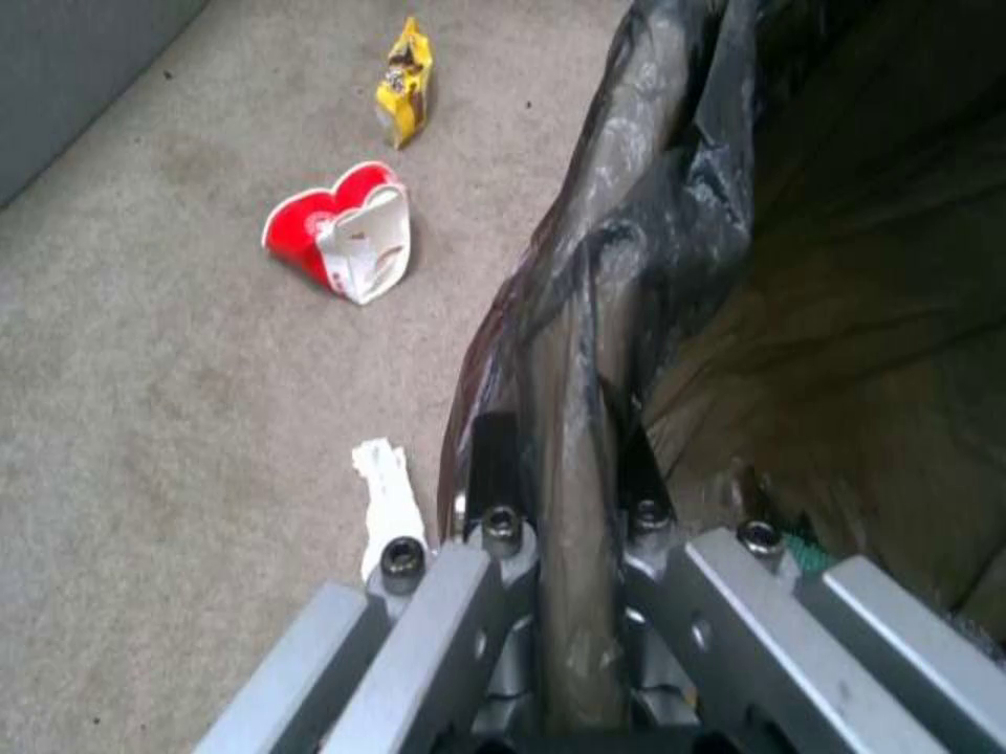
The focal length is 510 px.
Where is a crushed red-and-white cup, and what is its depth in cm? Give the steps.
Location: (344, 234)
Edge pixels: (293, 266), (408, 211)
Size in the image = √((408 - 293)² + (266 - 211)²) = 127 px
Real size ≈ 11.4 cm
Distance from the camera = focal length × real size / size in the image = 510 × 11.4 / 127 = 45.8 cm
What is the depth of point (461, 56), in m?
0.75
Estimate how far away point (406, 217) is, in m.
0.49
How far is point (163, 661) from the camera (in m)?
0.33
